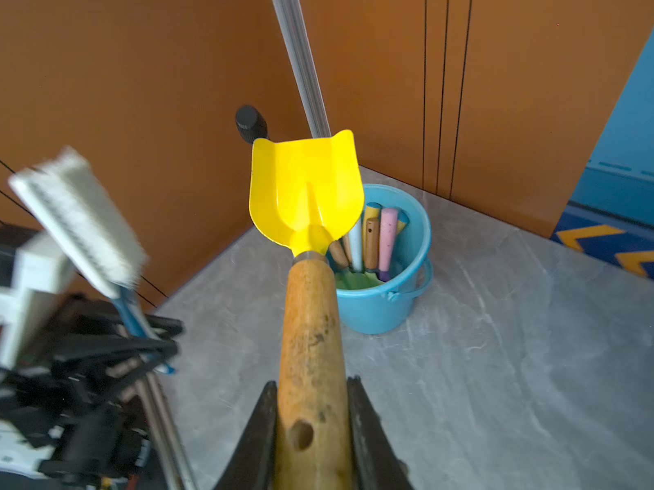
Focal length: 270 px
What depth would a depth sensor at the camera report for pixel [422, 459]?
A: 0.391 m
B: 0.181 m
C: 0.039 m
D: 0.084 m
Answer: A
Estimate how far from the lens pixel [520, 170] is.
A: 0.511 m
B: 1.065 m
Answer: A
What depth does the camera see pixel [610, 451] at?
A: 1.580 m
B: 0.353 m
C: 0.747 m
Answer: B
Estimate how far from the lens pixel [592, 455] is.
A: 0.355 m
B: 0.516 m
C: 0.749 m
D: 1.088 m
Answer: A
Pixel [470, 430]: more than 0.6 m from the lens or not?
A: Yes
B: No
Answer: B
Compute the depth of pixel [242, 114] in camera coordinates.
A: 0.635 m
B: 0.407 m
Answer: B
